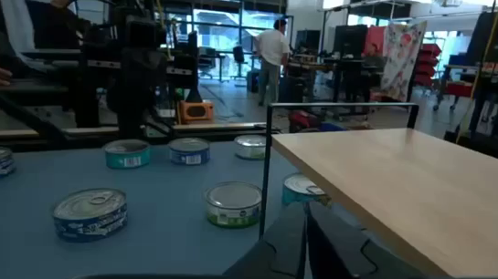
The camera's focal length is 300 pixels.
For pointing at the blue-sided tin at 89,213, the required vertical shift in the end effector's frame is down.
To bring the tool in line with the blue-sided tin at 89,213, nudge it left.
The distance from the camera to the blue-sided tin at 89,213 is 36 cm.
